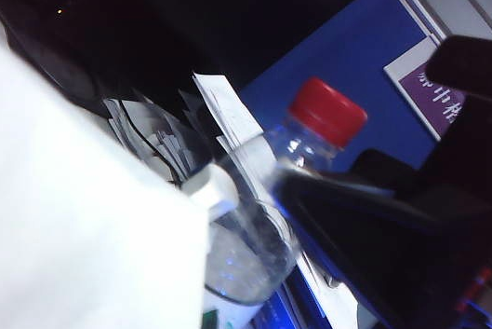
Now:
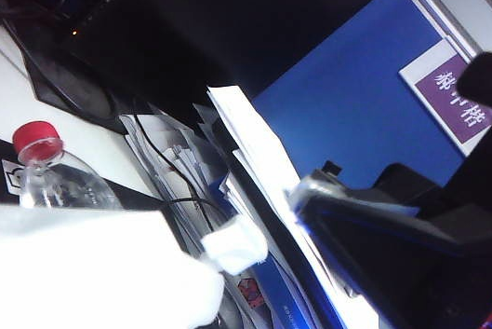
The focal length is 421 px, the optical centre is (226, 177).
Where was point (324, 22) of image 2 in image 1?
[311, 16]
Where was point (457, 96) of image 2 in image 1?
[439, 93]
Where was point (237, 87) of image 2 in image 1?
[223, 76]
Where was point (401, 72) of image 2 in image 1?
[385, 68]
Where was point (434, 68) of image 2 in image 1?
[418, 65]
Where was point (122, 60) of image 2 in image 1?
[107, 42]
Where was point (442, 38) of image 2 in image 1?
[426, 36]
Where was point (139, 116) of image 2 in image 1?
[123, 102]
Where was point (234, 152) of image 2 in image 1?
[218, 138]
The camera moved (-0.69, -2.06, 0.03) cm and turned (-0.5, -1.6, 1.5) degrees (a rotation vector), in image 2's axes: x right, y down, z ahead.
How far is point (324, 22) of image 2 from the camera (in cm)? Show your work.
In image 1: (311, 16)
Lens distortion: small
Without the rotation = (311, 16) rotated by (0.5, 1.6, -1.5) degrees = (319, 8)
Shift in y = 8 − 22 = -14 px
Pixels from centre = 8 − 177 = -169 px
Depth = (focal length × move down − pixels from centre × move ahead) ÷ shift = (421 × (-2.06) − (-169) × 0.03) ÷ (-14) = (-867.26 − (-5.07)) ÷ (-14) = -862.19 ÷ (-14) = 61.6 cm
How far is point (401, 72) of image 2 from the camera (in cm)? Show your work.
In image 1: (385, 68)
Lens distortion: small
Without the rotation = (385, 68) rotated by (0.5, 1.6, -1.5) degrees = (396, 59)
Shift in y = 59 − 72 = -13 px
Pixels from centre = 59 − 177 = -118 px
Depth = (focal length × move down − pixels from centre × move ahead) ÷ shift = (421 × (-2.06) − (-118) × 0.03) ÷ (-13) = (-867.26 − (-3.54)) ÷ (-13) = -863.72 ÷ (-13) = 66.4 cm
